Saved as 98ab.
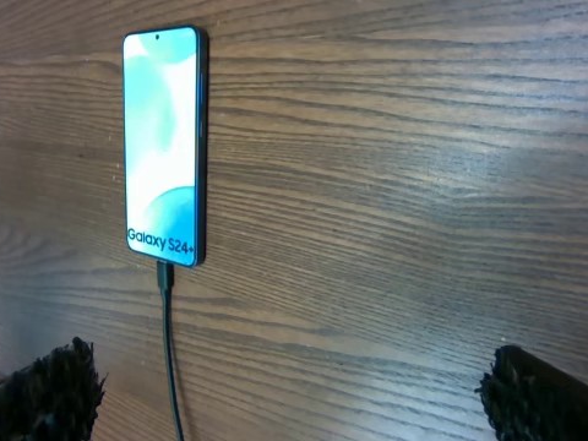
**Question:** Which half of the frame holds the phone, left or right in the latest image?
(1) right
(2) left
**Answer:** 2

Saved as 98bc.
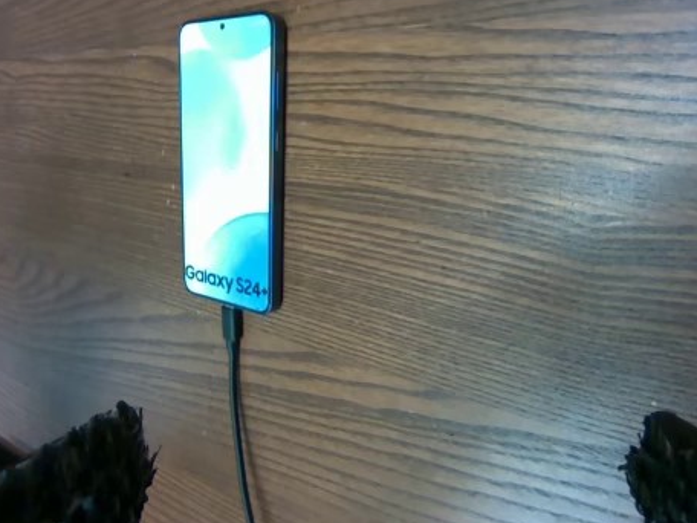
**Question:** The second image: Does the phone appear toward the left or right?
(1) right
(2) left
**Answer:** 2

